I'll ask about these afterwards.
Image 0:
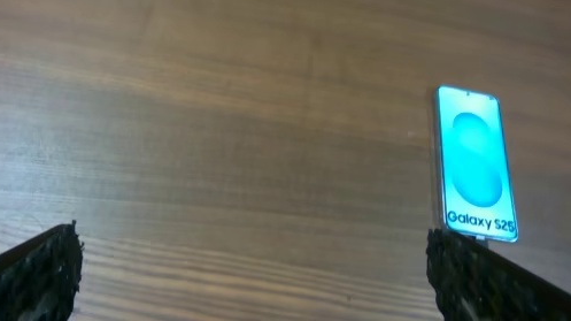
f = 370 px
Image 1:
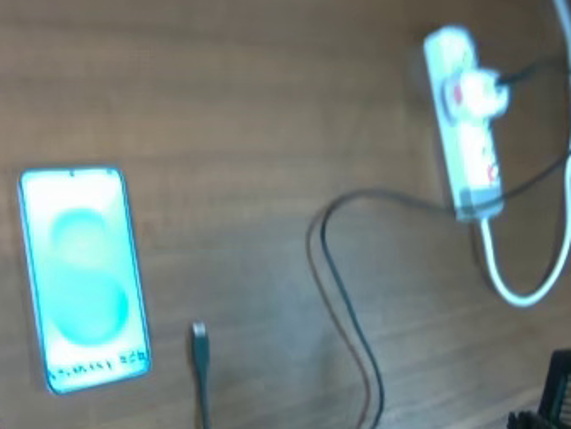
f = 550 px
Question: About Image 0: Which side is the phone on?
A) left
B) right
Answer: B) right

